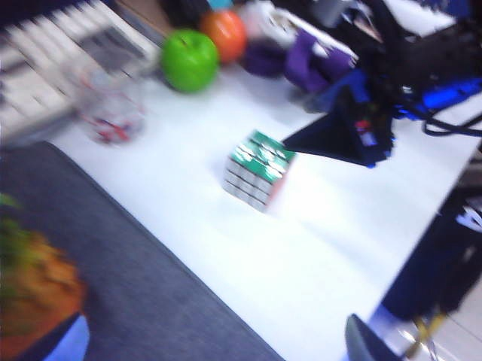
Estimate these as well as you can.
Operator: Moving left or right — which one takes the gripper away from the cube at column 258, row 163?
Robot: left
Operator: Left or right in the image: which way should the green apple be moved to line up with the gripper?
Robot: right
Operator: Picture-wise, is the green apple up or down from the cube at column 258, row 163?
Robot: up
